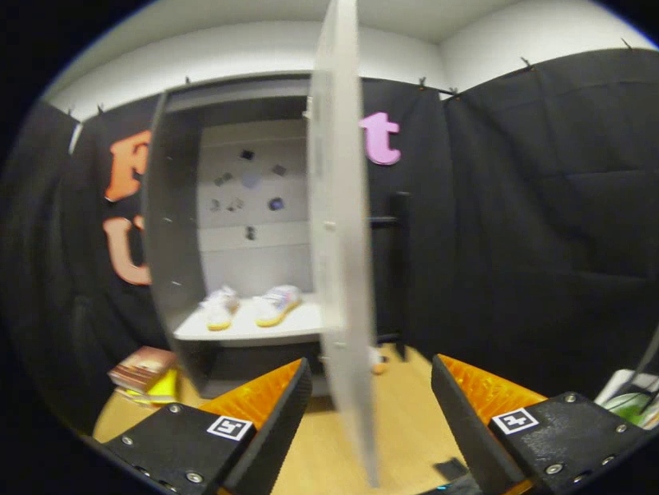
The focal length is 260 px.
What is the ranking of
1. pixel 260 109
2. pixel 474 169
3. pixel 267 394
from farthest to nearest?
pixel 474 169 > pixel 260 109 > pixel 267 394

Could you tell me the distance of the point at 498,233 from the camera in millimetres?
923

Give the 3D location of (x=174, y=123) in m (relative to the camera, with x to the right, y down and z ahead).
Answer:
(-0.389, -0.336, 0.480)

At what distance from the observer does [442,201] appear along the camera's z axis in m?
1.075

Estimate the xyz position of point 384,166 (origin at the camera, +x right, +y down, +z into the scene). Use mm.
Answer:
(217, -382, 1012)

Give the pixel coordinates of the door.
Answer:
(339, 218)

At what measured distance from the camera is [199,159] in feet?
2.387

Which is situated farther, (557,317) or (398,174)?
(398,174)

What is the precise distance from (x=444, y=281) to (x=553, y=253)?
52.7 centimetres

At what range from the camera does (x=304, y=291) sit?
81.3 cm

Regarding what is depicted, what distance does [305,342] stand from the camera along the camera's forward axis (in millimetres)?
755

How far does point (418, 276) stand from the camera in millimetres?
1080

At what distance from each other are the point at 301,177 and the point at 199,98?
1.454ft

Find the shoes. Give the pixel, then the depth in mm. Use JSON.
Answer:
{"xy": [275, 309], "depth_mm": 582}

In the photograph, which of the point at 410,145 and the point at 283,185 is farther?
the point at 410,145

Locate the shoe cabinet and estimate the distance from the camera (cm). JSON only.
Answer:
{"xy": [172, 218], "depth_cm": 55.4}

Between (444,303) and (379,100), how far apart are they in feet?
3.674

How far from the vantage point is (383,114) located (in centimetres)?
97.8

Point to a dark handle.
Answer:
(402, 264)

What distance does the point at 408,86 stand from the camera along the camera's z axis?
1.011 meters

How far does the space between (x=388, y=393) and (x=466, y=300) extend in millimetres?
732
